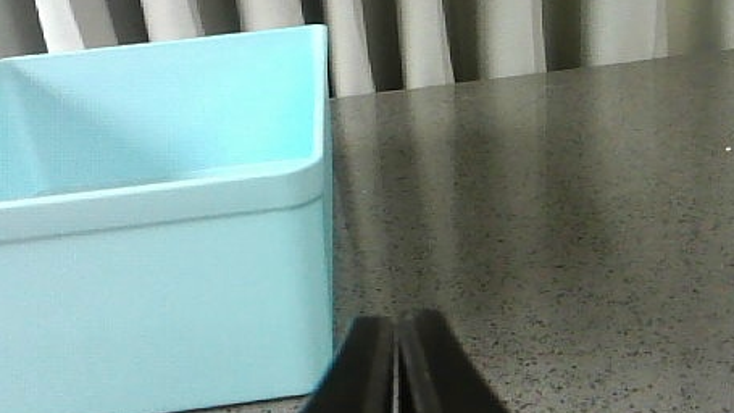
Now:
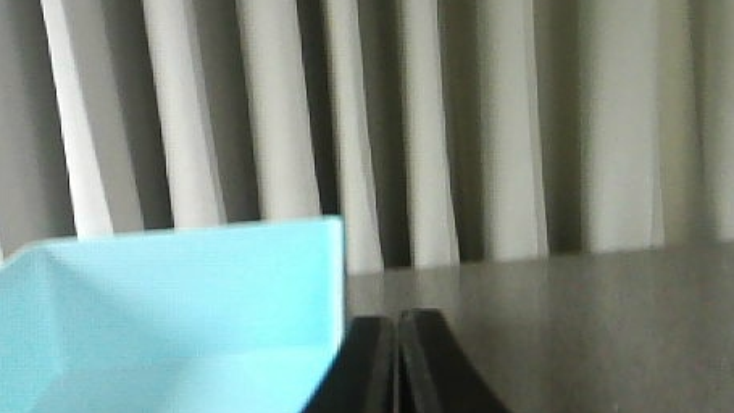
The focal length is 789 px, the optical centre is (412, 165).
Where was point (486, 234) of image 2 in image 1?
[481, 54]
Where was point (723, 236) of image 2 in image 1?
[729, 43]
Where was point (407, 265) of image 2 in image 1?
[399, 87]
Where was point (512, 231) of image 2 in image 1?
[508, 48]
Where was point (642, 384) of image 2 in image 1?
[643, 173]
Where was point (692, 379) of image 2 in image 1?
[695, 166]
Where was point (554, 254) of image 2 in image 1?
[552, 67]
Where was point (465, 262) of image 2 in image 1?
[459, 80]
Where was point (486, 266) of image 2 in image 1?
[481, 83]
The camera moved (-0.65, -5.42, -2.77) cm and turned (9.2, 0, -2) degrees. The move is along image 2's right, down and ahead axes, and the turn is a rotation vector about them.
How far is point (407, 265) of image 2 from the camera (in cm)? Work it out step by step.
Same point in image 1: (399, 87)
Lens distortion: small
With the camera's turn undone = (399, 87) rotated by (-9.2, 0, 2) degrees = (400, 214)
Shift in y = 214 - 265 = -51 px
Pixels from centre = 214 - 165 = 49 px
Depth = (focal length * move down - pixels from centre * move ahead) / shift = (789 * (-5.42) - 49 * (-2.77)) / (-51) = (-4276.38 - (-135.73)) / (-51) = -4140.65 / (-51) = 81.2 cm
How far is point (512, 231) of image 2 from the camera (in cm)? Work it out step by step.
Same point in image 1: (508, 48)
Lens distortion: small
With the camera's turn undone = (508, 48) rotated by (-9.2, 0, 2) degrees = (509, 179)
Shift in y = 179 - 231 = -52 px
Pixels from centre = 179 - 165 = 14 px
Depth = (focal length * move down - pixels from centre * move ahead) / shift = (789 * (-5.42) - 14 * (-2.77)) / (-52) = (-4276.38 - (-38.78)) / (-52) = -4237.6 / (-52) = 81.5 cm
